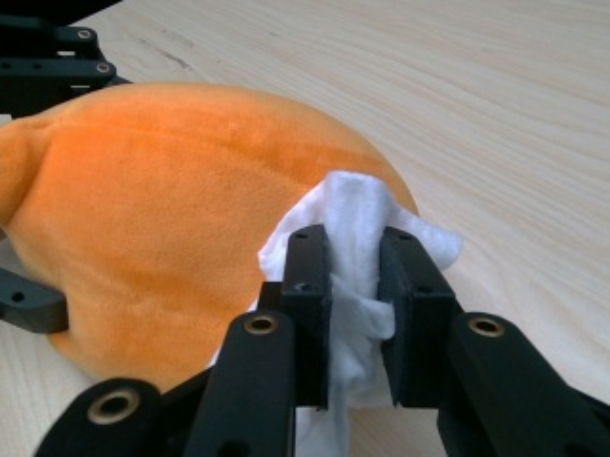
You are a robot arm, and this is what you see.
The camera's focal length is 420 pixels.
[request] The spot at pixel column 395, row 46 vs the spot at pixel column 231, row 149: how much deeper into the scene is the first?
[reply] 22.2cm
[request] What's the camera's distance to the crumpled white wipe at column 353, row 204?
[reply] 11.1cm
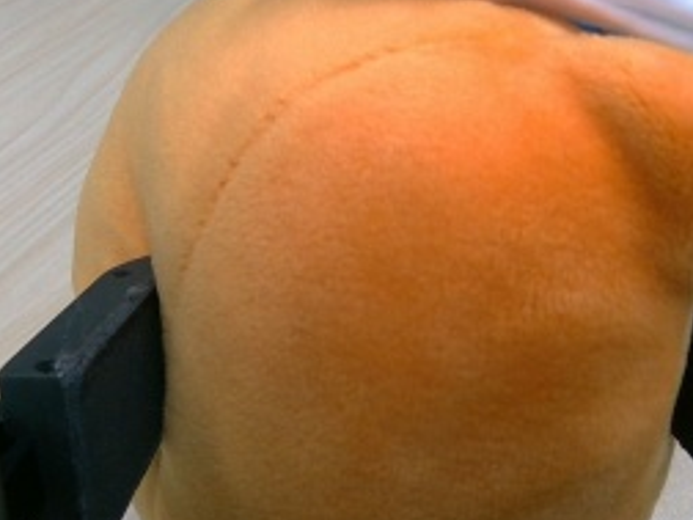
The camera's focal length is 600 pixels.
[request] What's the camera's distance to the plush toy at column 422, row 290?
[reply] 5.9cm
